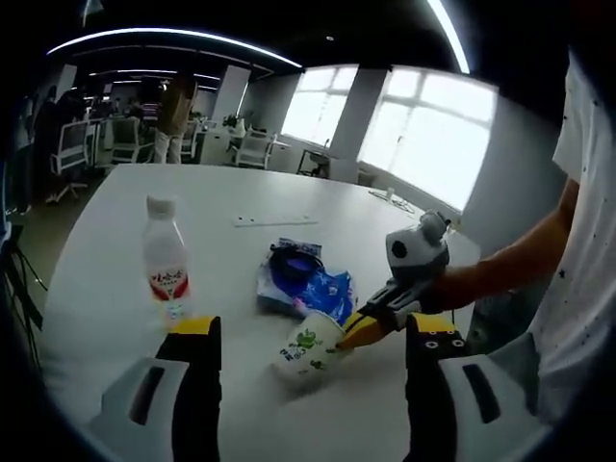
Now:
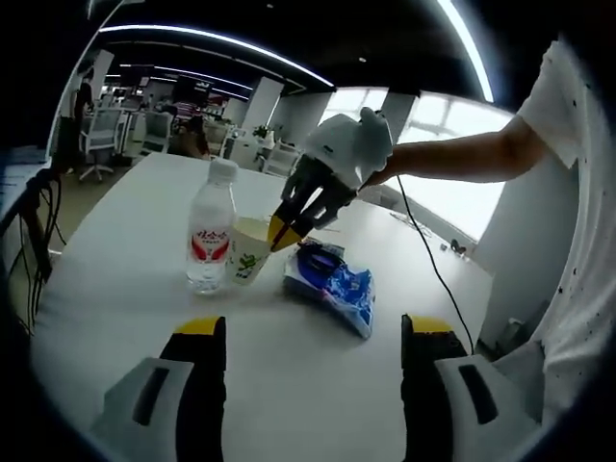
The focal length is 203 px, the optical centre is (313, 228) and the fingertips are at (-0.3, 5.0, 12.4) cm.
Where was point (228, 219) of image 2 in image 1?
[179, 258]
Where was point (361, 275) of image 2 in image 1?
[339, 278]
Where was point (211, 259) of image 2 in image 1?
[174, 298]
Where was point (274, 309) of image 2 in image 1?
[251, 330]
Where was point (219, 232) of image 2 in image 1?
[174, 272]
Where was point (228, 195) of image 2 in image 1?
[174, 230]
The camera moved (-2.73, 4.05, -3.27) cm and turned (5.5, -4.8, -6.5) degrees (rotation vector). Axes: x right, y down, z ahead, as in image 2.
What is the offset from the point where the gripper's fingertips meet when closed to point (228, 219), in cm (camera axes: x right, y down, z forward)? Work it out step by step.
In image 1: (179, 258)
Lens distortion: significant, but it mostly cancels in the depth
With the camera's turn undone = (179, 258) rotated by (-5.5, 4.8, 6.5) degrees = (197, 262)
Shift in y = 262 - 219 = 43 px
Pixels from centre = 262 - 228 = 34 px
Depth = (focal length * move down - pixels from centre * move ahead) / shift = (203 * 4.05 - 34 * (-3.27)) / 43 = (822.15 - (-111.18)) / 43 = 933.33 / 43 = 21.7 cm
Right of the camera ≈ -9.7 cm
Down from the camera ≈ -1.0 cm
Offset = (right, down, depth) - fingertips = (-9.7, -1.0, 21.7) - (-0.3, 5.0, 12.4) = (-9.4, -6.0, 9.3) cm
Between the fingers? no
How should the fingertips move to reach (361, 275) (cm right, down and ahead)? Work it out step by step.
In image 1: (339, 278)
Lens distortion: small
With the camera's turn undone = (339, 278) rotated by (-5.5, 4.8, 6.5) degrees = (350, 304)
Shift in y = 304 - 275 = 29 px
Pixels from centre = 304 - 228 = 76 px
Depth = (focal length * move down - pixels from centre * move ahead) / shift = (203 * 4.05 - 76 * (-3.27)) / 29 = (822.15 - (-248.52)) / 29 = 1070.67 / 29 = 36.9 cm
Right of the camera ≈ 9.0 cm
Down from the camera ≈ 8.9 cm
Offset = (right, down, depth) - fingertips = (9.0, 8.9, 36.9) - (-0.3, 5.0, 12.4) = (9.3, 3.9, 24.5) cm
Between the fingers? no
